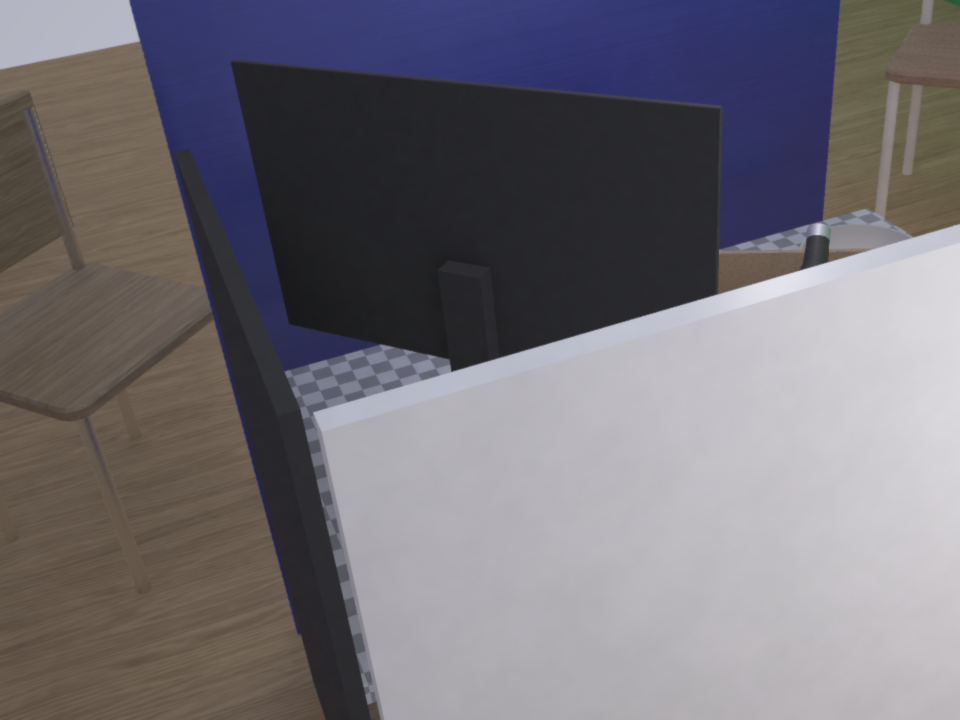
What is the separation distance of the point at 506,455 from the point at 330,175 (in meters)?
0.726

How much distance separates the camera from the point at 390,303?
139.7cm

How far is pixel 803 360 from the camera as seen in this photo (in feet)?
2.413

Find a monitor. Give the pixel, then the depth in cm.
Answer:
(478, 207), 125.3 cm

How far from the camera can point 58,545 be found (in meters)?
2.394

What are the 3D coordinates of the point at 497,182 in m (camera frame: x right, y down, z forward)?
(0.019, -0.191, 1.222)

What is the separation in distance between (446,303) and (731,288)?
49.9cm

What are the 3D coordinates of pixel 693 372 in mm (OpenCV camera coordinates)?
(133, 8, 706)

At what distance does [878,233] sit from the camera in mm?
1741

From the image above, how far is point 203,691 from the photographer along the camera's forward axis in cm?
202.7

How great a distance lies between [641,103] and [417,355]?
26.37 inches

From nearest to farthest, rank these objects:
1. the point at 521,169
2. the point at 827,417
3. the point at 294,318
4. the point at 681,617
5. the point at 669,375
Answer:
the point at 669,375 → the point at 827,417 → the point at 681,617 → the point at 521,169 → the point at 294,318

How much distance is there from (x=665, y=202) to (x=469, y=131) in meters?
0.224

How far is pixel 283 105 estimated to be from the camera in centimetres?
130.7

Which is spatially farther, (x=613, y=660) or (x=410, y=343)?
(x=410, y=343)

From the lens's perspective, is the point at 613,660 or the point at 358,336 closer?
the point at 613,660

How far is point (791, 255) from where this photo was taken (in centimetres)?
157.4

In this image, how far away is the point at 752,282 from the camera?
1606 millimetres
